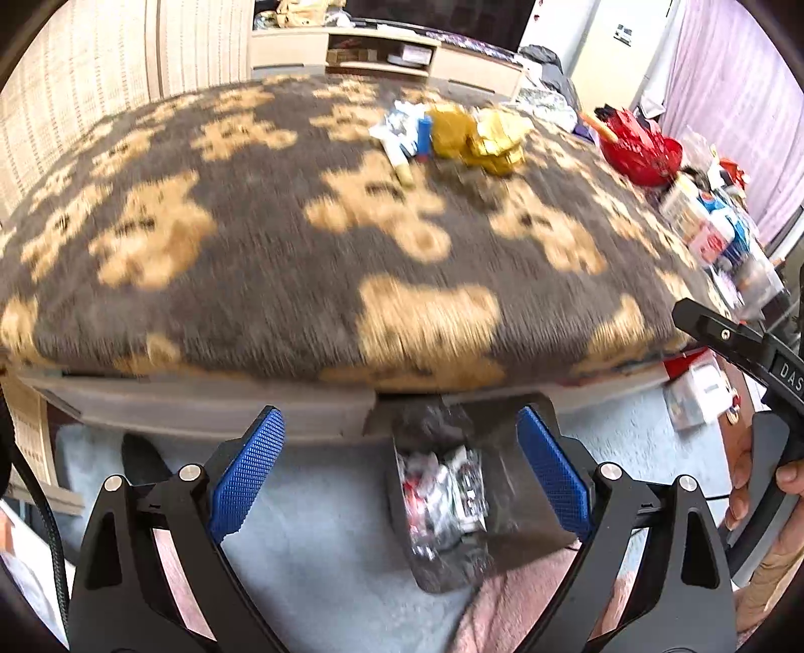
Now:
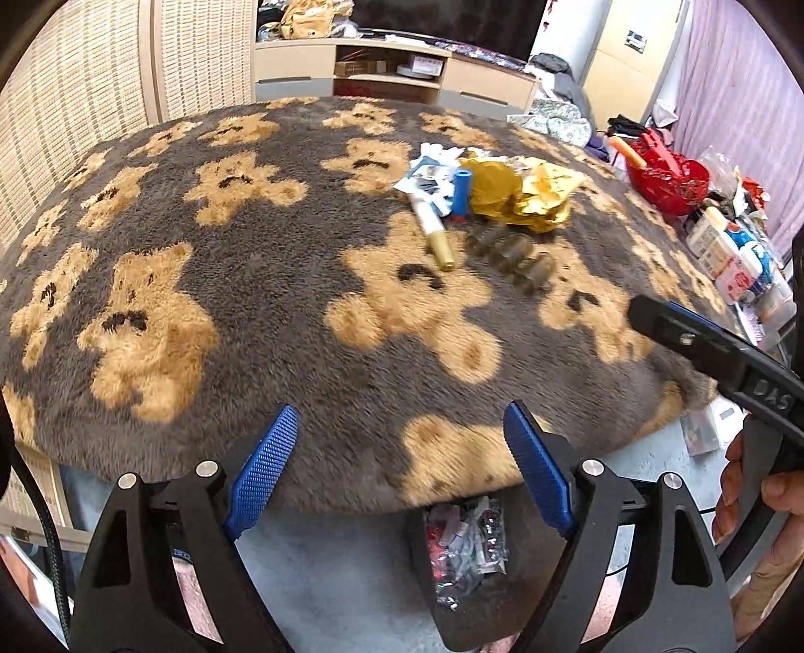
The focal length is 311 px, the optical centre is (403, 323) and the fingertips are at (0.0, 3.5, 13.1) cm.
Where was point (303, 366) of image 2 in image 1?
[282, 242]
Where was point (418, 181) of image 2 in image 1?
[390, 129]
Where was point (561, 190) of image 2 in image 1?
[512, 134]
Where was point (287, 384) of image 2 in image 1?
[268, 254]
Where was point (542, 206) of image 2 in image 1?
[497, 148]
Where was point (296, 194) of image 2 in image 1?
[287, 140]
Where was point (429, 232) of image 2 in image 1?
[396, 164]
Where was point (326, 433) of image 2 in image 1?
[295, 285]
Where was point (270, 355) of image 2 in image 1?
[256, 236]
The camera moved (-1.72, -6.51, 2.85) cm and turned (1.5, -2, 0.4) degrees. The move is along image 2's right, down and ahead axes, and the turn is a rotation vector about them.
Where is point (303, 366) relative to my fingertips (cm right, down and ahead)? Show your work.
Same point in image 1: (282, 242)
Lens distortion: too large to triangulate
Estimated depth ~ 14.5 cm
Right of the camera ~ -4.9 cm
Down from the camera ~ 2.1 cm
From the fingertips = (right, down, depth) - fingertips = (-4.9, 2.1, 14.5) - (0.0, 3.5, 13.1) = (-4.9, -1.4, 1.4) cm
Between the fingers? no
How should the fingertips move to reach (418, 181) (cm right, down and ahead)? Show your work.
Same point in image 1: (390, 129)
Lens distortion: too large to triangulate
Estimated depth ~ 22.5 cm
Right of the camera ~ 1.2 cm
Down from the camera ~ -11.2 cm
From the fingertips = (right, down, depth) - fingertips = (1.2, -11.2, 22.5) - (0.0, 3.5, 13.1) = (1.2, -14.7, 9.4) cm
Between the fingers? no
